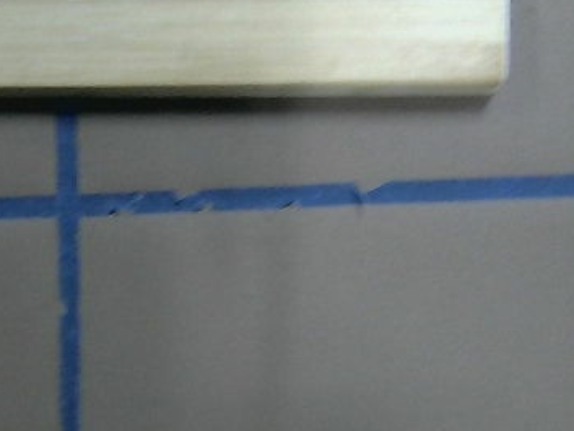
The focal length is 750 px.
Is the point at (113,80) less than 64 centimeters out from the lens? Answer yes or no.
Yes.
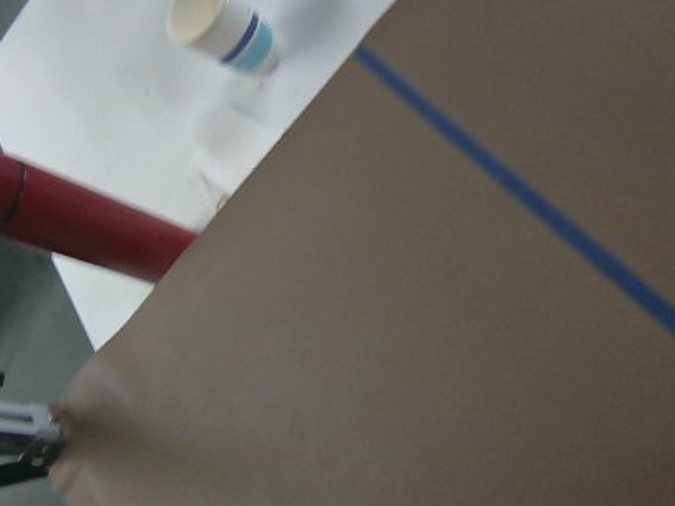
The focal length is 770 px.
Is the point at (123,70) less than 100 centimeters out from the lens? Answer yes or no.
Yes.
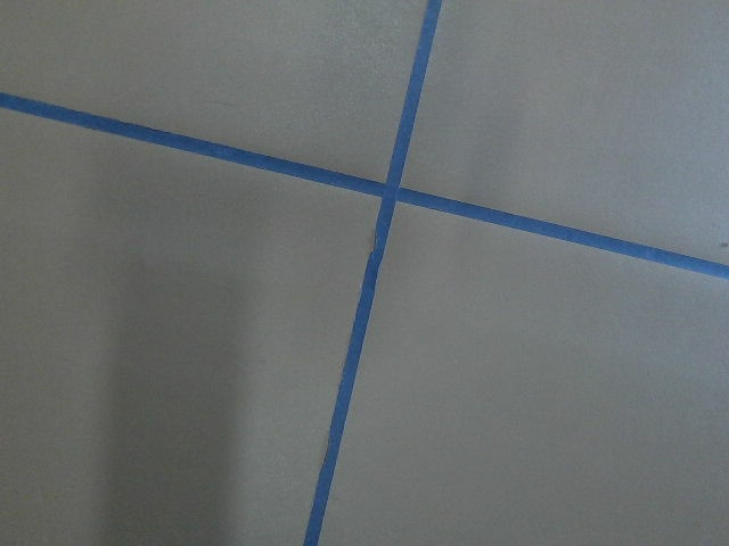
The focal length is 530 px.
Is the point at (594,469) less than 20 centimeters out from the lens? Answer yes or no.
No.
